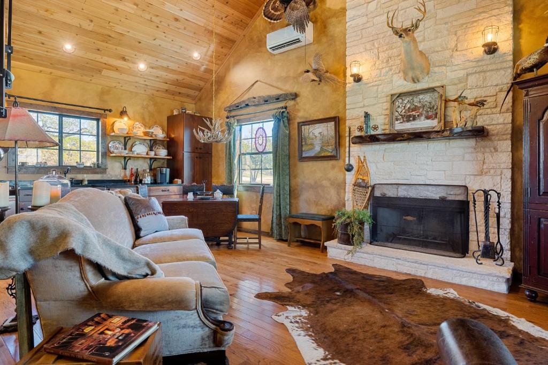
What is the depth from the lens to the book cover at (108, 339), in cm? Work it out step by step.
Edges: (44, 349), (159, 324)
Real size across the view ≈ 39.0 cm
Apparent size = √((159 - 44)² + (349 - 324)²) = 118 px
Focal length ≈ 310 px
Depth = focal length × real size / apparent size = 310 × 39.0 / 118 = 102.5 cm
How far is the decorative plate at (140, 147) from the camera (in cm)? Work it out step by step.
Edges: (131, 149), (147, 148)
Real size across the view ≈ 31.8 cm
Apparent size = √((147 - 131)² + (149 - 148)²) = 16 px
Depth = focal length × real size / apparent size = 310 × 31.8 / 16 = 616.1 cm
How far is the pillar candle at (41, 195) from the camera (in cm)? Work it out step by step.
Edges: (40, 180), (40, 206)
Real size across the view ≈ 17.3 cm
Apparent size = 206 - 180 = 26 px
Depth = focal length × real size / apparent size = 310 × 17.3 / 26 = 206.3 cm
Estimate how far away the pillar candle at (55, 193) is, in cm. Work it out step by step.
Edges: (55, 185), (54, 202)
Real size across the view ≈ 12.4 cm
Apparent size = √((55 - 54)² + (202 - 185)²) = 17 px
Depth = focal length × real size / apparent size = 310 × 12.4 / 17 = 226.1 cm
